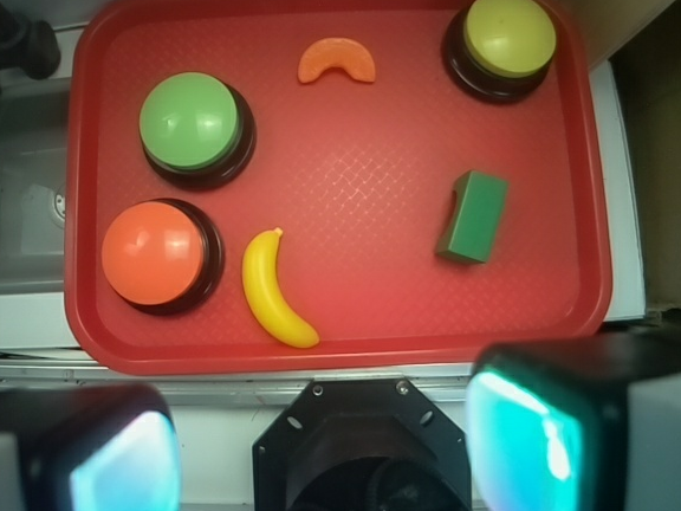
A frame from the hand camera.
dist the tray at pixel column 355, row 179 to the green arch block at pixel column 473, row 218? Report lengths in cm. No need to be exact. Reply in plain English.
It's about 9 centimetres.
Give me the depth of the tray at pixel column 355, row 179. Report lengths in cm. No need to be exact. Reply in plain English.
Depth: 30 centimetres.
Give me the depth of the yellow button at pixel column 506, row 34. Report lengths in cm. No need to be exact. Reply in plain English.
The depth is 29 centimetres.
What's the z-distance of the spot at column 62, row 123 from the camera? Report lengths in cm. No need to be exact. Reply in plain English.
Its depth is about 30 centimetres.
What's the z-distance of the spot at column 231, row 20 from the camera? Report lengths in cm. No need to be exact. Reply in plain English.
It's about 31 centimetres away.
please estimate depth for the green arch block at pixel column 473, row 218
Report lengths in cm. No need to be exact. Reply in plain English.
It's 28 centimetres away.
